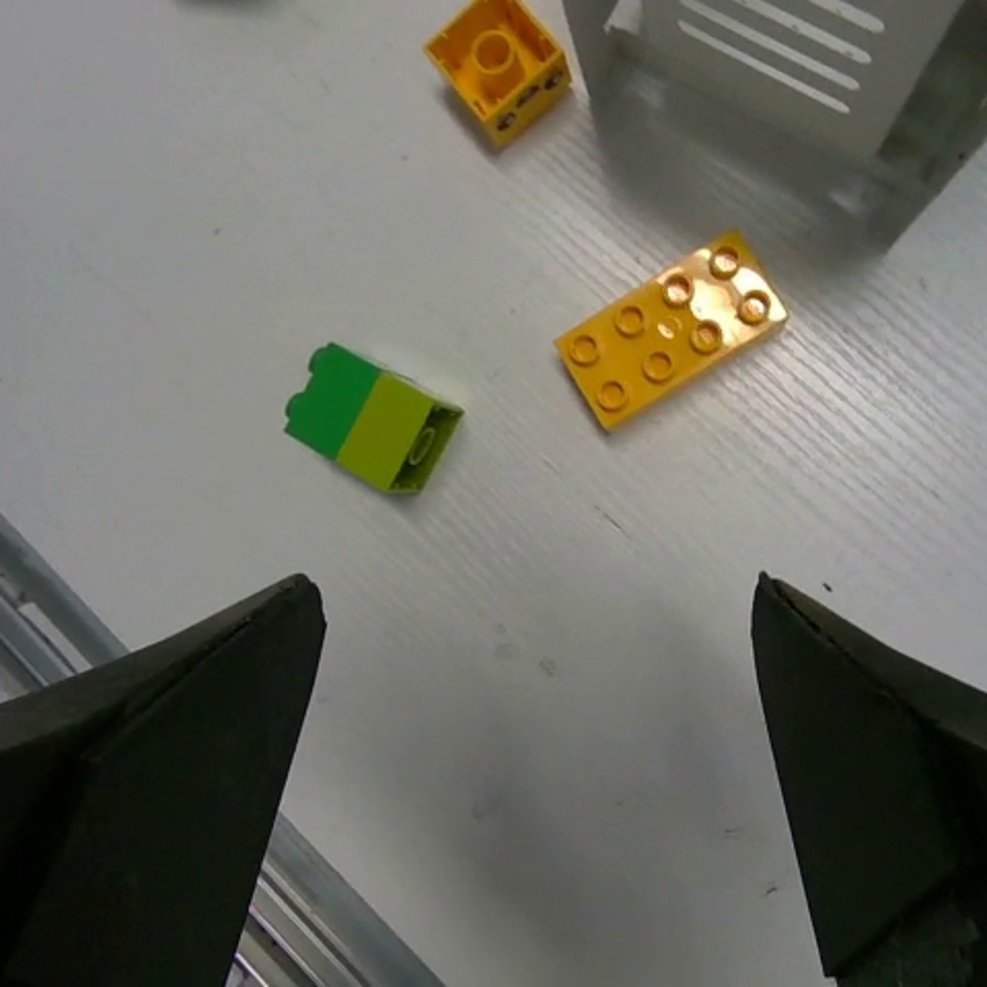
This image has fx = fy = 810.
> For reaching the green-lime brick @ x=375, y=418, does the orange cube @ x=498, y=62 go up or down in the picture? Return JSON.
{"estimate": "down"}
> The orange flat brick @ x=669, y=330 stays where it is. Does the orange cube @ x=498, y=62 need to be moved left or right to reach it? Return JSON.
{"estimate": "right"}
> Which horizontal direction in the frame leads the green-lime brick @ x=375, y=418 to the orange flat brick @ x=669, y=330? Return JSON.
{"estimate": "right"}
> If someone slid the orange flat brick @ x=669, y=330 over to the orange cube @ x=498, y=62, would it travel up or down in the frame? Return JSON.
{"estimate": "up"}
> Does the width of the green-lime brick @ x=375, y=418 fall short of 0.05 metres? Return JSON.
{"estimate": true}
